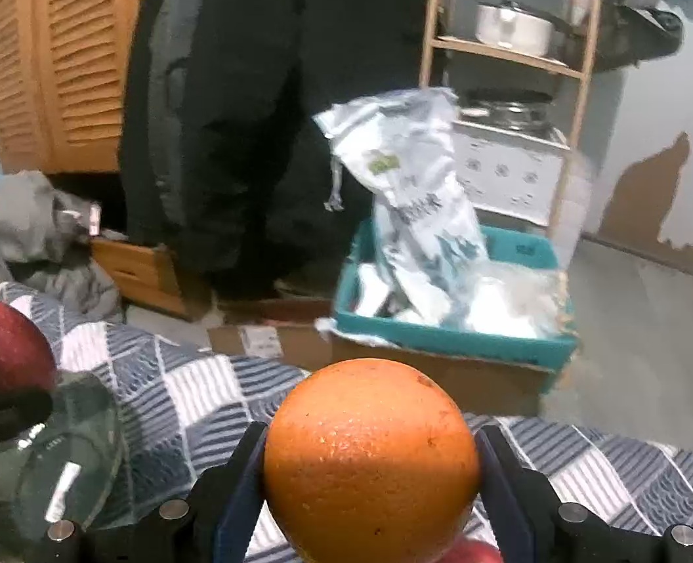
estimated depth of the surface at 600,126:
84 cm.
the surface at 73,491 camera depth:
31 cm.
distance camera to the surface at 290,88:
56 cm.
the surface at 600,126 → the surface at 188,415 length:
108 cm.
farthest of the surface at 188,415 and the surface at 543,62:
The surface at 543,62.
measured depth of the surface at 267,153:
63 cm.
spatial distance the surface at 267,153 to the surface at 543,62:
50 cm.
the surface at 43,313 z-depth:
50 cm.
